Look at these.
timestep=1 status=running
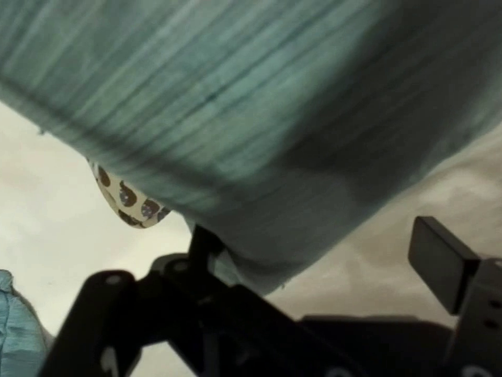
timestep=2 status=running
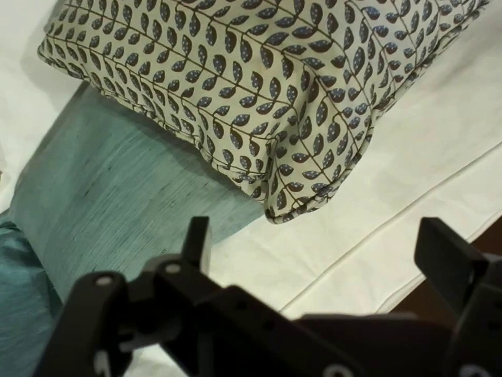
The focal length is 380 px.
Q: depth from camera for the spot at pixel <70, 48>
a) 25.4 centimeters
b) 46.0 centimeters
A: b
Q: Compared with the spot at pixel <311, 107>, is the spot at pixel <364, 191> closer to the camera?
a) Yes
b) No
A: b
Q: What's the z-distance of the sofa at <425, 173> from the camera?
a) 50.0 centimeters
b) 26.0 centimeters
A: a
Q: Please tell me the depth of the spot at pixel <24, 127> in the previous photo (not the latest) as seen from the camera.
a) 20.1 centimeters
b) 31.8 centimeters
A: b
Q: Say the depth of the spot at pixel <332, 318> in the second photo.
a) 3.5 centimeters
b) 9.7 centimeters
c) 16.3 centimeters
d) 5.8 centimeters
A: b
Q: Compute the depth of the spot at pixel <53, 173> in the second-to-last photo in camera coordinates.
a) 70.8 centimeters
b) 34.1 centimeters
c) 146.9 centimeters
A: b
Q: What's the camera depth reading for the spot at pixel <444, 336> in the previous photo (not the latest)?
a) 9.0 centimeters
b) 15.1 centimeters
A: a
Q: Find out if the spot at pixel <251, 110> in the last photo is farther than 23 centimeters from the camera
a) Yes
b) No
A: a
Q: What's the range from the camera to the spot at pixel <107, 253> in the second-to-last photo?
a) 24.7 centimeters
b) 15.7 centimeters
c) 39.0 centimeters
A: c
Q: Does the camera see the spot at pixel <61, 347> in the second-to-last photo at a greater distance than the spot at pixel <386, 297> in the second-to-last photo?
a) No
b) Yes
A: a
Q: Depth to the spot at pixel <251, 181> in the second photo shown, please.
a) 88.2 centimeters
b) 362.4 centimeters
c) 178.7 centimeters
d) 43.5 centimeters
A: d
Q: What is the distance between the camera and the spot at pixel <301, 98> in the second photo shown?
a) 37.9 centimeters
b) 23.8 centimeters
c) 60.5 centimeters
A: a
